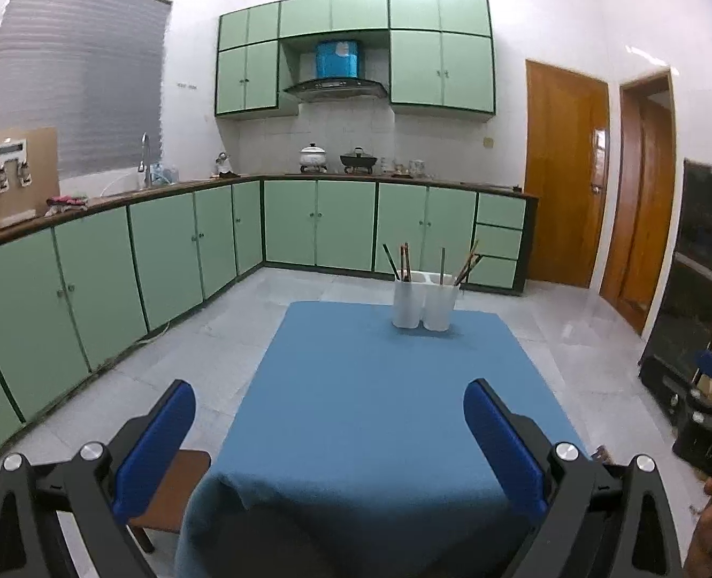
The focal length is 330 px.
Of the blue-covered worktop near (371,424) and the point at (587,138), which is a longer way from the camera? the point at (587,138)
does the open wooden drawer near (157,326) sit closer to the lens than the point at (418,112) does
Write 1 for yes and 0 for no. not found
